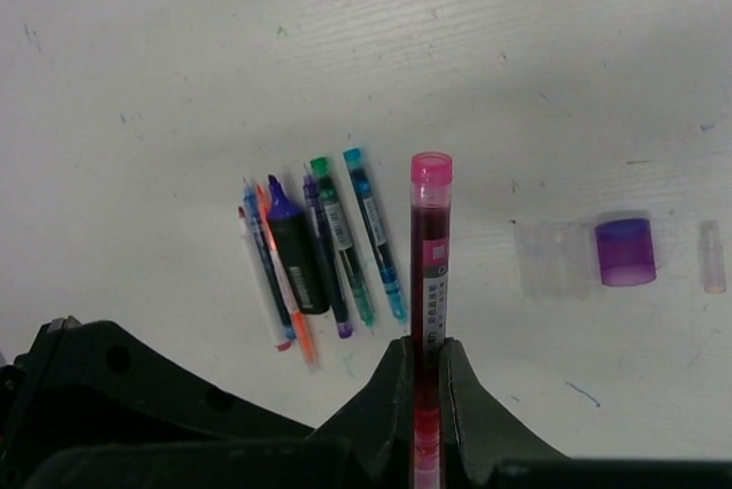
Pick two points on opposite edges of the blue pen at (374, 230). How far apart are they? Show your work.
Real size ≈ 12.0 cm
Endpoints: (351, 148), (402, 325)
Apparent size = √((402 - 351)² + (325 - 148)²) = 184 px
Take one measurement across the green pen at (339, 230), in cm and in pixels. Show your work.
Real size ≈ 11.6 cm
Endpoints: (318, 159), (369, 325)
Apparent size = √((369 - 318)² + (325 - 159)²) = 174 px
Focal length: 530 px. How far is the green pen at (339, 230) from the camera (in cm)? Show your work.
Depth = focal length × real size / apparent size = 530 × 11.6 / 174 = 35.3 cm
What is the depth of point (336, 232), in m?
0.33
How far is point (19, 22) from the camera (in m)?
0.38
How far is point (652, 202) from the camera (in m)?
0.26
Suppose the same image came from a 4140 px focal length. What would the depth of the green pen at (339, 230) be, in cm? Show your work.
Depth = focal length × real size / apparent size = 4140 × 11.6 / 174 = 276.0 cm
